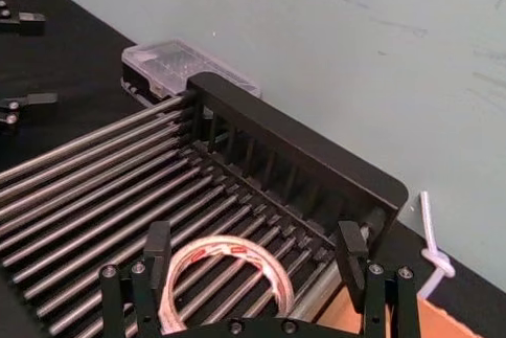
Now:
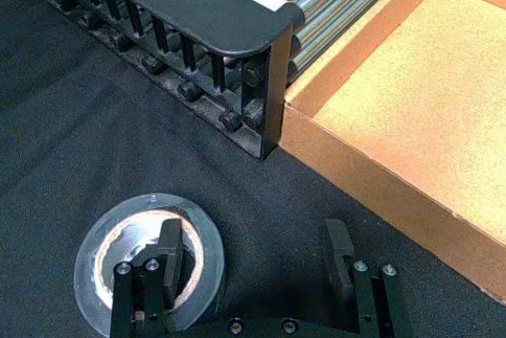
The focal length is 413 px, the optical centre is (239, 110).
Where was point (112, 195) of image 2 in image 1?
out of view
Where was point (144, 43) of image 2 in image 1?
out of view
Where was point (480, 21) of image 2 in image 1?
out of view
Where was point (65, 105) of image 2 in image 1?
out of view
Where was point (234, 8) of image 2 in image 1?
out of view
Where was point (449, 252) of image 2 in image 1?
out of view
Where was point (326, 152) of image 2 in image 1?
out of view
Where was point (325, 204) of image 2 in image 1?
out of view
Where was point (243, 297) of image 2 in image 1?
out of view
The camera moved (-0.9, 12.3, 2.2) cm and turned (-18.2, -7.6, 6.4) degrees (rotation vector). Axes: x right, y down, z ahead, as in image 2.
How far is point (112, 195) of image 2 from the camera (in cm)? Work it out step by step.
In image 1: out of view, so can't triangulate
Depth by eye: about 20.2 cm
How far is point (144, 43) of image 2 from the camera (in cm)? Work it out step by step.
In image 1: out of view, so can't triangulate
Depth by eye: about 23.7 cm
